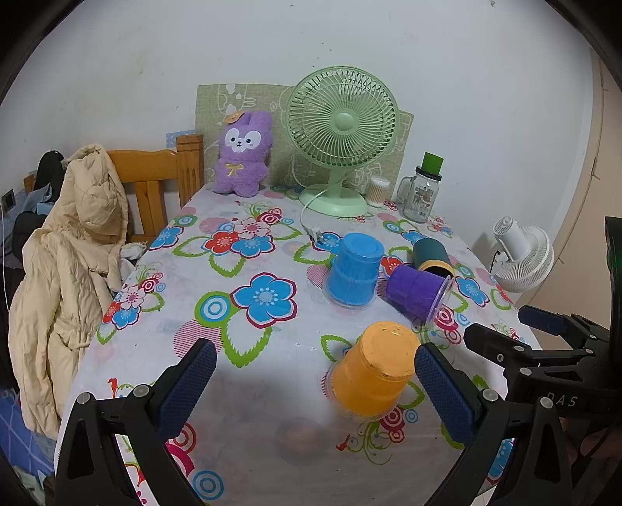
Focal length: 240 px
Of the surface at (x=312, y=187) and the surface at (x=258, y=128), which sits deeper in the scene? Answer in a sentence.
The surface at (x=312, y=187) is the farther one.
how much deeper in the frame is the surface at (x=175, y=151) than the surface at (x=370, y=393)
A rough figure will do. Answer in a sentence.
The gap is 344 millimeters.
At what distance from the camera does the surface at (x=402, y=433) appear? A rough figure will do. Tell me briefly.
182 millimeters, roughly.
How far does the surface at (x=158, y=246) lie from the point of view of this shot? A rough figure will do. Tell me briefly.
Close to 349 millimeters.
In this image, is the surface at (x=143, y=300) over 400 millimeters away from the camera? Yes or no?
No.
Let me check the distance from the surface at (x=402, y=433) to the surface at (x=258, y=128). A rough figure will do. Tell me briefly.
Roughly 629 millimeters in a straight line.
